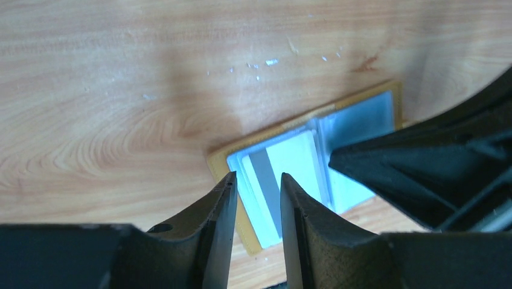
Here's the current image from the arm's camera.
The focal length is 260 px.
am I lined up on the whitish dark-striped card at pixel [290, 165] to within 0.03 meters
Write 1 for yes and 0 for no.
0
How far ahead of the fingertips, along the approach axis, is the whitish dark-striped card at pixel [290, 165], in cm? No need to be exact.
The whitish dark-striped card at pixel [290, 165] is 4 centimeters ahead.
